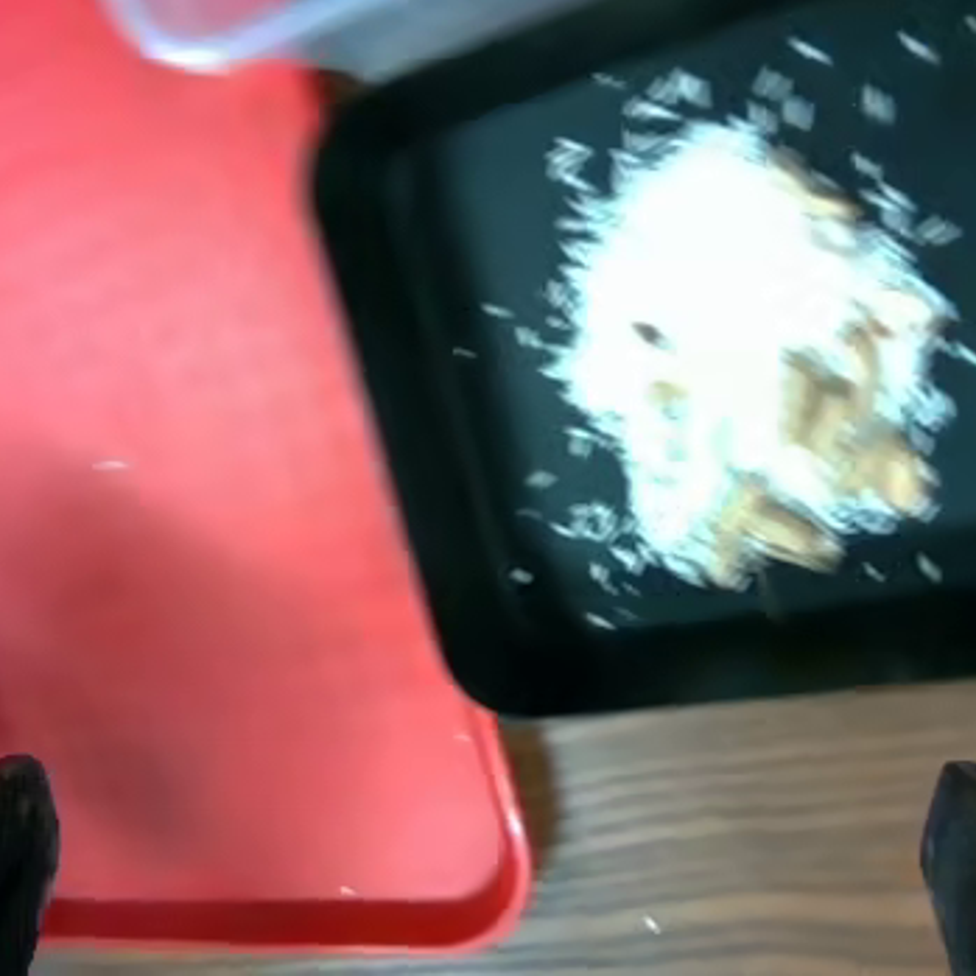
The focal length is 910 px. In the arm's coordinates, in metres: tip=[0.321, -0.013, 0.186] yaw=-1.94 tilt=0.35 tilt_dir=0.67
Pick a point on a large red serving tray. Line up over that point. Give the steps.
Large red serving tray: pixel (26, 390)
Spot straight below the gripper: (684, 435)
Gap right in the picture ≈ -0.256 m
Gap up in the picture ≈ -0.003 m
Picture right, in the arm's axes = (cos(yaw), sin(yaw)) = (cos(-1.94), sin(-1.94)) = (-0.361, -0.933)
Picture up, in the arm's axes = (-sin(yaw), cos(yaw)) = (0.933, -0.361)
Move = gap right × picture right + gap up × picture up = -0.256 × (-0.361, -0.933) + (-0.003) × (0.933, -0.361) = (0.090, 0.240) m
Goal = tip + move = (0.321, -0.013) + (0.090, 0.240) = (0.411, 0.227) m
Distance to move = √(0.090² + 0.240²) = 0.256 m
Lined up to begin with (within 0.02 m)? 0.256 ≥ 0.02, so no
